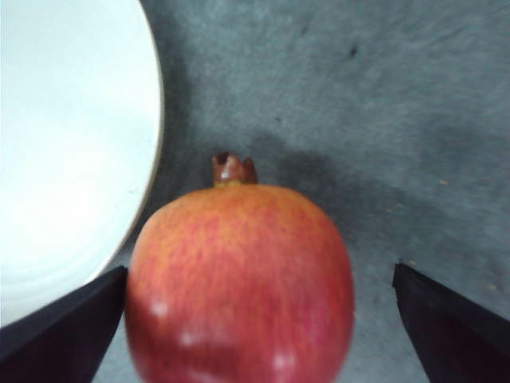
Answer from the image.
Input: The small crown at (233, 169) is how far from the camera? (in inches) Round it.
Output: Maybe 5 inches.
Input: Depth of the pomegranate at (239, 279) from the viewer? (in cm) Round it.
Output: It's 9 centimetres away.
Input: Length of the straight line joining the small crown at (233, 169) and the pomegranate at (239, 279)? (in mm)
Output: Roughly 40 millimetres.
